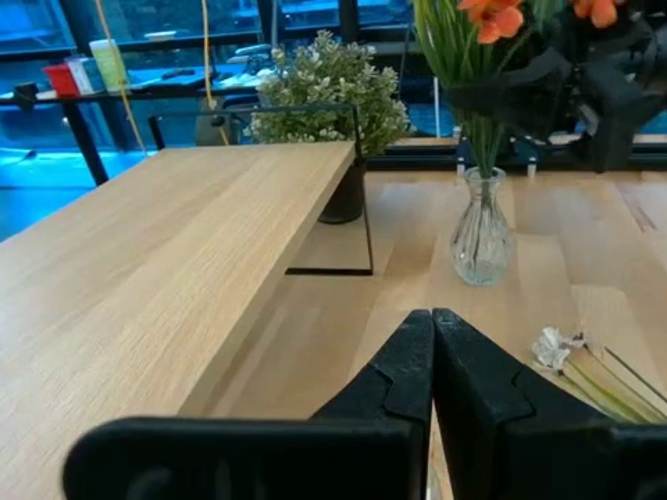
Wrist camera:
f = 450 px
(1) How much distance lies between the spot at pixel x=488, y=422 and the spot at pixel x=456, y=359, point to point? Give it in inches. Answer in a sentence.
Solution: From the spot at pixel x=488, y=422 to the spot at pixel x=456, y=359 it is 0.7 in.
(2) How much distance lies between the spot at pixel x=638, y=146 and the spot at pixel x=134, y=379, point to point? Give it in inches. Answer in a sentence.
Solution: From the spot at pixel x=638, y=146 to the spot at pixel x=134, y=379 it is 29.6 in.
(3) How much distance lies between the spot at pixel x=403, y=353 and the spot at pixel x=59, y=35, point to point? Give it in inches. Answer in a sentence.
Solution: From the spot at pixel x=403, y=353 to the spot at pixel x=59, y=35 it is 157.6 in.
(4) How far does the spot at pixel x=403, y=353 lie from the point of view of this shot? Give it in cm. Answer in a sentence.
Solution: The spot at pixel x=403, y=353 is at a depth of 7.9 cm.
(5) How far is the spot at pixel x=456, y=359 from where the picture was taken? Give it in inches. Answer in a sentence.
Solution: Relative to the camera, the spot at pixel x=456, y=359 sits at a depth of 3.0 in.
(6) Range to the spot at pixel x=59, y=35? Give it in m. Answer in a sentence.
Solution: The spot at pixel x=59, y=35 lies at roughly 3.278 m from the camera.
